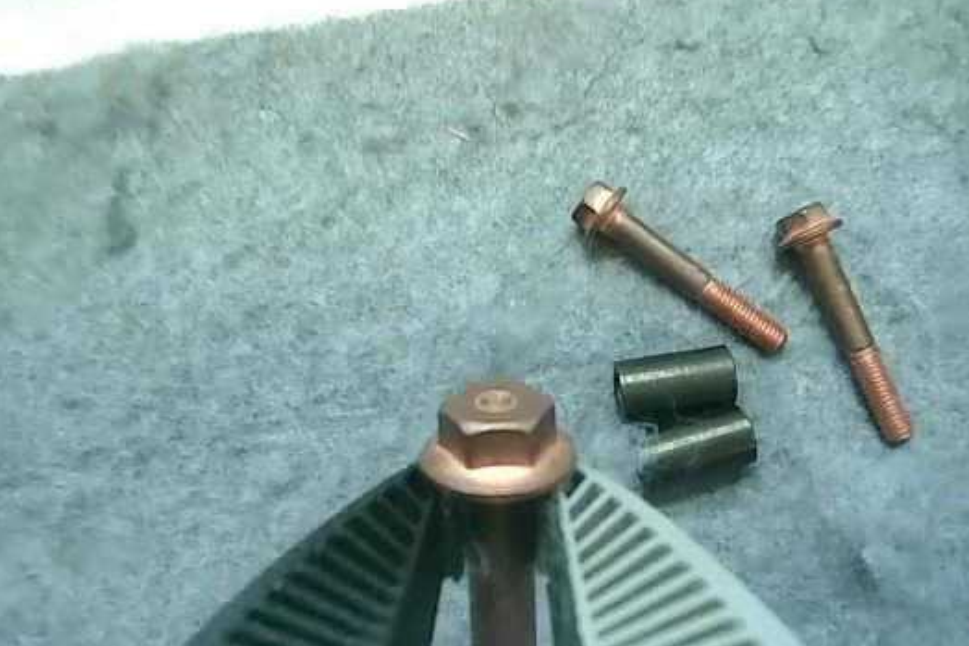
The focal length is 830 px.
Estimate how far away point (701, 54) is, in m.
0.27
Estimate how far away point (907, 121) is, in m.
0.27
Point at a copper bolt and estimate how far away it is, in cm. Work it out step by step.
Location: (803, 232)
Edges: (797, 211), (910, 419)
Apparent span = √((910 - 797)² + (419 - 211)²) = 237 px
Actual span ≈ 7.2 cm
Distance = focal length · actual span / apparent span = 830 · 7.2 / 237 = 25.2 cm
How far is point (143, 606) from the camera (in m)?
0.26
